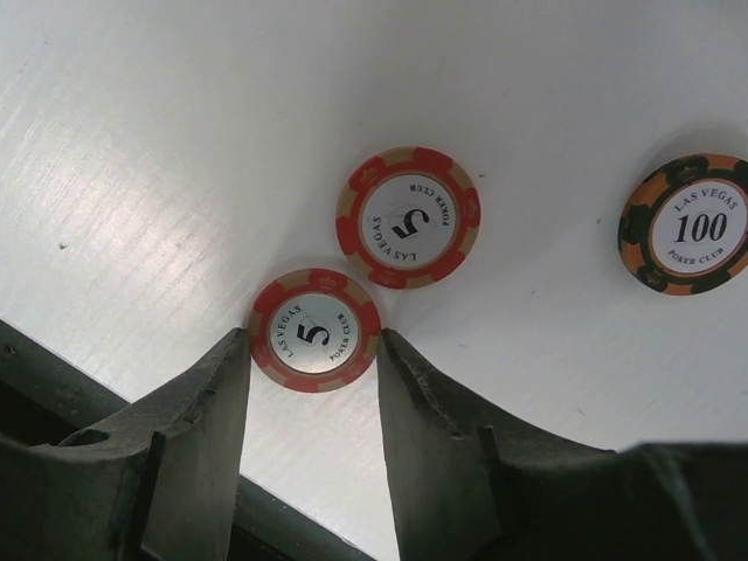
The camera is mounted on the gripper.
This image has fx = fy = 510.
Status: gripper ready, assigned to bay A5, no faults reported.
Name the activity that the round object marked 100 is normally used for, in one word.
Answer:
Gambling
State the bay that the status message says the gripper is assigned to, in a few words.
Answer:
Bay A5
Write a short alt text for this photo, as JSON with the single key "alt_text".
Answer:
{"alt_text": "Dark gripper fingers at a red chip marked 5, with another red 5 chip and a dark green and orange 100 chip nearby on a pale surface"}
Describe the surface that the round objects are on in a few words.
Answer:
A smooth, pale grey-white surface
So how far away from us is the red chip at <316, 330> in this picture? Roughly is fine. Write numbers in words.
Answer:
six inches
